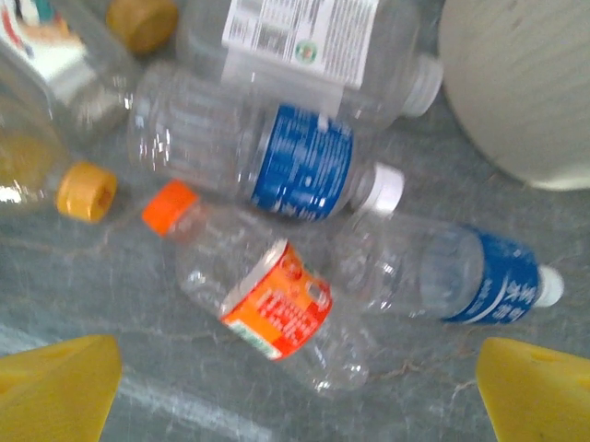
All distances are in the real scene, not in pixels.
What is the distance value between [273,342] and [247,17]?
182 millimetres

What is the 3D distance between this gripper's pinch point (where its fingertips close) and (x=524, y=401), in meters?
0.051

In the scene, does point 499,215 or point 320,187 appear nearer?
point 320,187

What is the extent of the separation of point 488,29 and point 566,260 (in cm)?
19.9

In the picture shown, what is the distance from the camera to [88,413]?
81 millimetres

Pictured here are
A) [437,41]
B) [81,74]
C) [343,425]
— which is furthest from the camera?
[437,41]

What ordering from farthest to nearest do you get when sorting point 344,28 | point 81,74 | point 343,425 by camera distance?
point 343,425, point 344,28, point 81,74

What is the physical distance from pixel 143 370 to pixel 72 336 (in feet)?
0.156

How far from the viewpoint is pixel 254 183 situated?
0.653 ft

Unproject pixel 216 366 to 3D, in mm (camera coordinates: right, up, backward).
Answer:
(-54, -97, -235)

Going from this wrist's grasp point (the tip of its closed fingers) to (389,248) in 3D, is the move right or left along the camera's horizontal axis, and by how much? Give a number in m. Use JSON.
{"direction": "right", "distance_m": 0.050}

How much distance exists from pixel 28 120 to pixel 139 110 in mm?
69

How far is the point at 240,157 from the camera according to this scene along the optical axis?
0.193 m

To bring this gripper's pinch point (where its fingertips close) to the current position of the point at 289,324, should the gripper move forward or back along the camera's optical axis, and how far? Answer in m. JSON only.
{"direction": "forward", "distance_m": 0.098}

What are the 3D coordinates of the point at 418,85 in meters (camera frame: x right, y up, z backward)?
(0.078, 0.086, -0.231)

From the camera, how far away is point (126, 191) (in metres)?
0.232

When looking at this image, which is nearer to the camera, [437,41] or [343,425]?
[343,425]

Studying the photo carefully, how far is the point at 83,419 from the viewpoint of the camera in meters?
0.079

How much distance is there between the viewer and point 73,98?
181 mm

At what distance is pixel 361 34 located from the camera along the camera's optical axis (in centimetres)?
21.8

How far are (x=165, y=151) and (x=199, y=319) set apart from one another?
112 millimetres

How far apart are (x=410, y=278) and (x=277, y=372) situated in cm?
11.3

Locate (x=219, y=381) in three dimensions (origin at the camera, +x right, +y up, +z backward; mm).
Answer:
(-52, -108, -235)

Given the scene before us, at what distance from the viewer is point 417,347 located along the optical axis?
0.267 meters

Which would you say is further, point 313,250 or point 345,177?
point 313,250

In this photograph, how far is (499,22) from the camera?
0.231 metres

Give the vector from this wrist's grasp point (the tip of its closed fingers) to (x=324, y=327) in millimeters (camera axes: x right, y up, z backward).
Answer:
(14, -25, -105)
